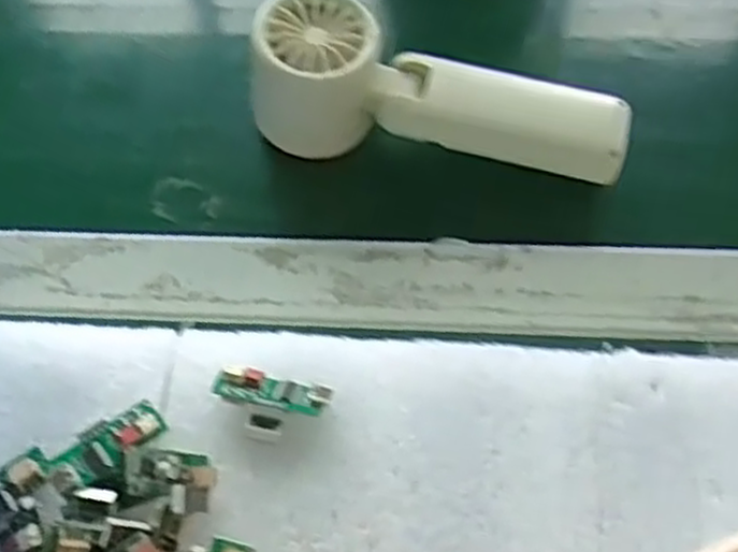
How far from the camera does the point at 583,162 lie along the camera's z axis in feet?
1.184

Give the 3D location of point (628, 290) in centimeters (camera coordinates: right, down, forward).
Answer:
(10.6, 0.6, 34.1)

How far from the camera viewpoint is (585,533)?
0.269m

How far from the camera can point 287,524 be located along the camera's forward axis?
0.273 m

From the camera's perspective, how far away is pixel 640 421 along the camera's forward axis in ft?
0.943

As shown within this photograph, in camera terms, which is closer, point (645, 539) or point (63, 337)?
point (645, 539)

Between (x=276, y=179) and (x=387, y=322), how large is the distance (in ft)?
0.346

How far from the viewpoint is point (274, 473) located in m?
0.279

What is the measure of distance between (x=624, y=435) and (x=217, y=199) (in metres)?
0.206

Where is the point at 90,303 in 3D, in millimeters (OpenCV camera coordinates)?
(-117, 11, 350)

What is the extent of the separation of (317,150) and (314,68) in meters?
0.049

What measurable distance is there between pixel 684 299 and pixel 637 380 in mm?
60

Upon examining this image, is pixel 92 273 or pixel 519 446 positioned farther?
pixel 92 273

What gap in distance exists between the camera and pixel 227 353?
30.0cm

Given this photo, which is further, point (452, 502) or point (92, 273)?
point (92, 273)

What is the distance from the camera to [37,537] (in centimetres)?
25.2

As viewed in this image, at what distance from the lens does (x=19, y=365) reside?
0.305 meters

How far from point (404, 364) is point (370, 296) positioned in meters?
0.056

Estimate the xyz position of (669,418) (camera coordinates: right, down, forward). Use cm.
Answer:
(10.4, 4.9, 28.8)

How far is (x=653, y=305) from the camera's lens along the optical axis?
0.336 m

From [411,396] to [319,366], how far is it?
34 millimetres

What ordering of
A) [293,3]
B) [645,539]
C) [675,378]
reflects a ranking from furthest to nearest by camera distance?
[293,3] → [675,378] → [645,539]

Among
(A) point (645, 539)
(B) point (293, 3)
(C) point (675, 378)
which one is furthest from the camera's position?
(B) point (293, 3)
